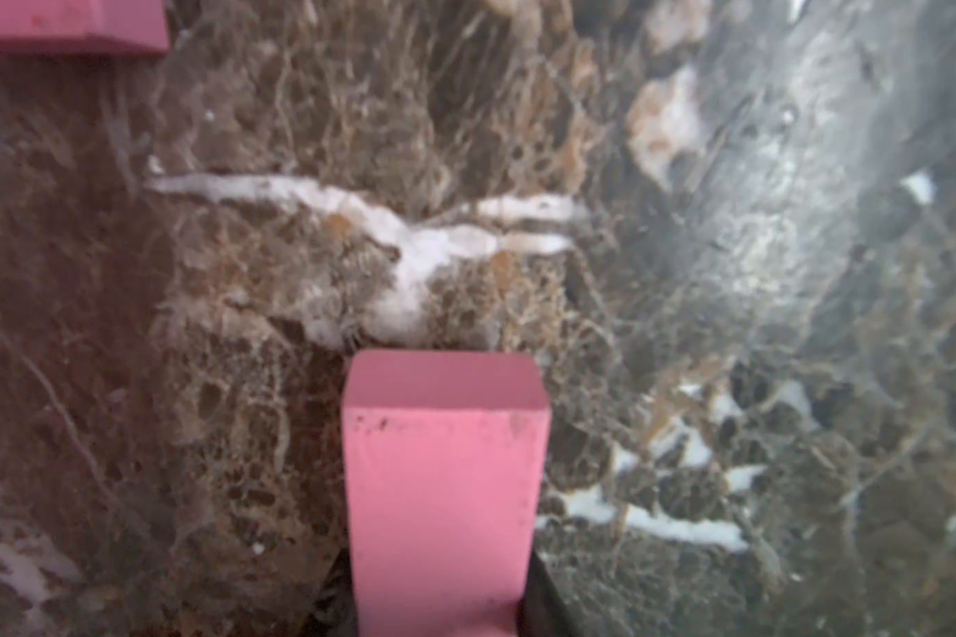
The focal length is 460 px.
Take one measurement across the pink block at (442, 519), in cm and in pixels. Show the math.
Actual span: about 2.7 cm
Endpoints: (349, 517), (534, 522)
Apparent span = sqrt((534 - 349)^2 + (522 - 517)^2) = 185 px
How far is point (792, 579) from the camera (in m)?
0.097
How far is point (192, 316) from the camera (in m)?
0.085
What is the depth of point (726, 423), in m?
0.086
